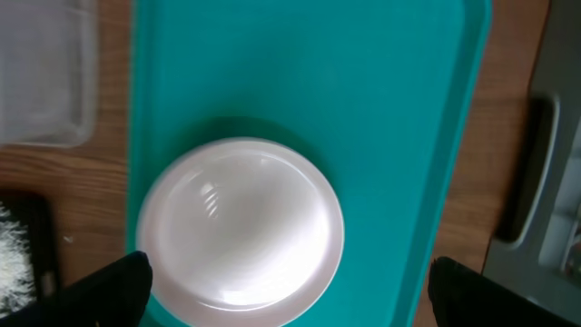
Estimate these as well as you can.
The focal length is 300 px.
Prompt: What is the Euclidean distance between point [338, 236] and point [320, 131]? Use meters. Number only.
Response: 0.106

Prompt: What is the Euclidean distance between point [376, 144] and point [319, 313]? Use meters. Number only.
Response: 0.198

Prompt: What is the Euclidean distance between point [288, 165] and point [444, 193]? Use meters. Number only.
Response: 0.160

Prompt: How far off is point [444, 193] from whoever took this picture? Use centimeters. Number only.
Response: 29.4

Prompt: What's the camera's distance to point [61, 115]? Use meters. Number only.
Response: 0.268

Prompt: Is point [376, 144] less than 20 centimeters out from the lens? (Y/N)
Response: N

